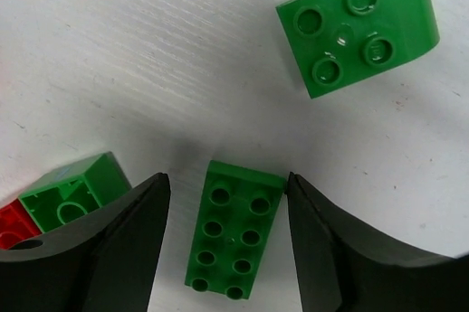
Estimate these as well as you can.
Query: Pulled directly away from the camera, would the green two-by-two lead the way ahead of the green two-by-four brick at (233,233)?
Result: no
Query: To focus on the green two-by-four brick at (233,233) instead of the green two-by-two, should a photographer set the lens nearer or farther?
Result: farther
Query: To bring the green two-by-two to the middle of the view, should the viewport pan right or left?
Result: right
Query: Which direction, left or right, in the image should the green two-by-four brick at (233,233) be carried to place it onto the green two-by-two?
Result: right
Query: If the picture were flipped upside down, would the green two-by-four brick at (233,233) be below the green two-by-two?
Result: no
